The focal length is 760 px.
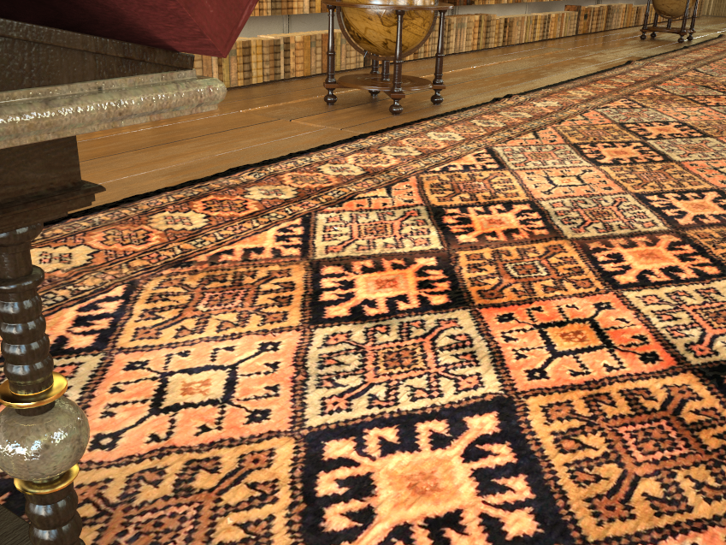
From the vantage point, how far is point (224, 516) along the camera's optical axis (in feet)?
6.43

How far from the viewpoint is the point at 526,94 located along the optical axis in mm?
8499

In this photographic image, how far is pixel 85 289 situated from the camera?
3.25 metres

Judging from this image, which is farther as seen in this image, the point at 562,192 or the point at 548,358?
the point at 562,192

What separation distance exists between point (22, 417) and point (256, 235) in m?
2.71

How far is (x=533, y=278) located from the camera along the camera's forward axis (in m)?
3.50

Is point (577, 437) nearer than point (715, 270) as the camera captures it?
Yes

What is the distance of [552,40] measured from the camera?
1505 cm

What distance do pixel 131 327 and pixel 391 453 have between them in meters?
1.25

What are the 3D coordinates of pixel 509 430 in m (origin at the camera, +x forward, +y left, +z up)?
(2.34, -0.46, -0.49)

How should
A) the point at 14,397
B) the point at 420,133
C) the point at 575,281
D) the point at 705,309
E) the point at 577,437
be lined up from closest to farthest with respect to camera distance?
the point at 14,397, the point at 577,437, the point at 705,309, the point at 575,281, the point at 420,133

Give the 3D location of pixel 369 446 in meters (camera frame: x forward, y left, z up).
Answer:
(2.25, -0.02, -0.52)

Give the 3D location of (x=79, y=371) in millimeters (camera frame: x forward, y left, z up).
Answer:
(2613, 968, -339)

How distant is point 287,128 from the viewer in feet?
21.5

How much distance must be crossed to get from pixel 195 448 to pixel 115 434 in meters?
0.26

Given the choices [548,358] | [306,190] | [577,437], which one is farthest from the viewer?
[306,190]

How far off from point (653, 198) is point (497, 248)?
1536 millimetres

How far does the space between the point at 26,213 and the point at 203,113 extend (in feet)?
20.2

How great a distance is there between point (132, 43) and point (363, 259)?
105 inches

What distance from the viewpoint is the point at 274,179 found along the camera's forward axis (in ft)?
16.1

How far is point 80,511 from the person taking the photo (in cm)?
196

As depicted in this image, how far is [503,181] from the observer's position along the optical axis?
5.04 metres
